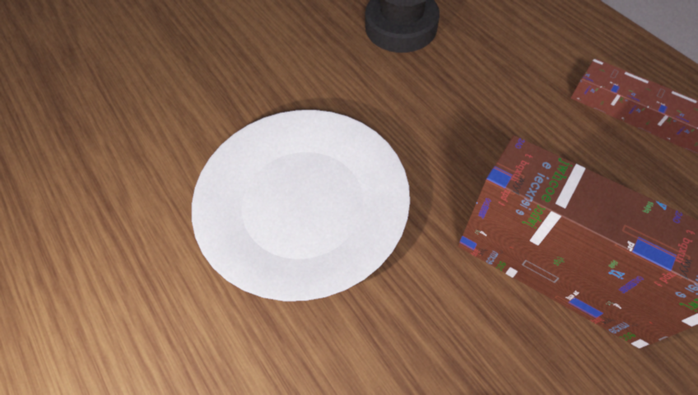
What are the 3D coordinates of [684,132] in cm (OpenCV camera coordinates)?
(41.2, -8.0, 57.8)

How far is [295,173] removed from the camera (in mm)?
592

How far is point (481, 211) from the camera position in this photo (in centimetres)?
45.5

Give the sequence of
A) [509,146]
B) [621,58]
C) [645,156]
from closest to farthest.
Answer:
[509,146] → [645,156] → [621,58]

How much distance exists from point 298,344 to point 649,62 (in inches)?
24.34

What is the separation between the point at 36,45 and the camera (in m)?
0.728

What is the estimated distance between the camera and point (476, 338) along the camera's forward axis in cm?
48.9

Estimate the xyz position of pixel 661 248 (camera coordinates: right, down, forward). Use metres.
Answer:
(0.247, 0.041, 0.372)

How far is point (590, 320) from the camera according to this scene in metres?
0.493

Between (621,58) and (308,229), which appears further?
(621,58)

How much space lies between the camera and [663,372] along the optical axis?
18.39 inches

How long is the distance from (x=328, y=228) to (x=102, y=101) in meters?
0.386

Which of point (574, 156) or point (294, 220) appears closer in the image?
point (294, 220)

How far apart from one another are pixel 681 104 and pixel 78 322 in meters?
0.754

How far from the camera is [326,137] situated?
0.609 metres

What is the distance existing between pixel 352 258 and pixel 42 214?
0.389 meters

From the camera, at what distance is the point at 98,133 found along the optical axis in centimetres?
63.9

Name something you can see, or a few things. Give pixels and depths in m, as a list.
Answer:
- plate (300, 205): 0.569 m
- box (588, 243): 0.397 m
